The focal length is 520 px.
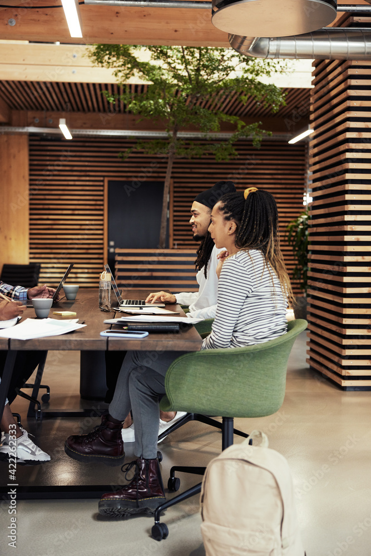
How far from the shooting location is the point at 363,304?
15.4 feet

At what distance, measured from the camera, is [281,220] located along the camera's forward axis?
35.6 ft

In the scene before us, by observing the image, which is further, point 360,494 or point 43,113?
point 43,113

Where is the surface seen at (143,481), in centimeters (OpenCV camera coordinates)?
(-18, 89, 225)

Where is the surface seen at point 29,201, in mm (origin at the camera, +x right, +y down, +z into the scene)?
(-3160, -1547, 10445)

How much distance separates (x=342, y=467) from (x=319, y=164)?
3297 mm

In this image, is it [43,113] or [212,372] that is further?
[43,113]

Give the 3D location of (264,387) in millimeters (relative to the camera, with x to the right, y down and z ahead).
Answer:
(318, 443, 2082)

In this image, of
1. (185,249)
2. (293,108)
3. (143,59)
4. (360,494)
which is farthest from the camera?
(293,108)

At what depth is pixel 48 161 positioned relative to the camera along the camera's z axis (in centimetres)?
1052

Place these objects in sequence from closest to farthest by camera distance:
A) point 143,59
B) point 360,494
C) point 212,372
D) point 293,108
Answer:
point 212,372 < point 360,494 < point 143,59 < point 293,108

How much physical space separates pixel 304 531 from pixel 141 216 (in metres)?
8.93

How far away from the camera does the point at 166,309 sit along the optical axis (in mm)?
2799

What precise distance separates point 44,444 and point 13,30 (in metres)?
4.35

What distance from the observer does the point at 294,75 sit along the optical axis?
8.21 metres

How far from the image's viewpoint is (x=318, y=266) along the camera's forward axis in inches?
208

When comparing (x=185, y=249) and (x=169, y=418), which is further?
(x=185, y=249)

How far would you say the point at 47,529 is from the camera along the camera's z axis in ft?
7.18

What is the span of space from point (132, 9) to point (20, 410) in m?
4.11

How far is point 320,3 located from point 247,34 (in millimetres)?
636

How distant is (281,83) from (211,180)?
9.73 ft

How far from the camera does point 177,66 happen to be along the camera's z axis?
795 centimetres

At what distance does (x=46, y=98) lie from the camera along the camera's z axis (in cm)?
944
